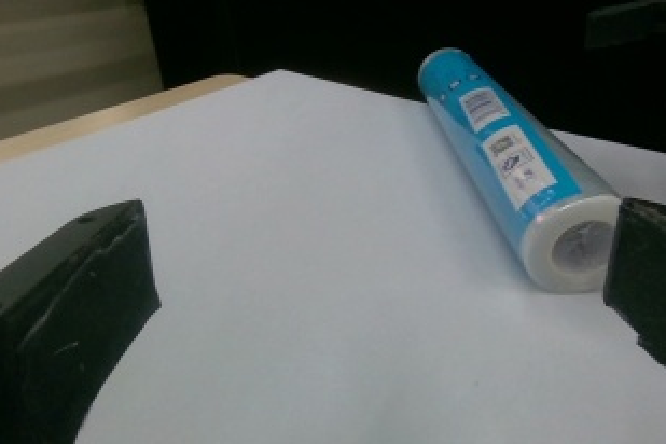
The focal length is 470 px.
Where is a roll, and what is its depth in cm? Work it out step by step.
Position in the image: (505, 158)
Edge pixels: (481, 193), (561, 143)
Apparent size = sqrt((561 - 481)**2 + (193 - 143)**2) = 94 px
Actual size ~ 5.3 cm
Depth = focal length * actual size / apparent size = 470 * 5.3 / 94 = 26.5 cm
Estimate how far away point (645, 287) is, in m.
0.080
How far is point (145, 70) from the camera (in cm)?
163.7
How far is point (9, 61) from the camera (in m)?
1.279
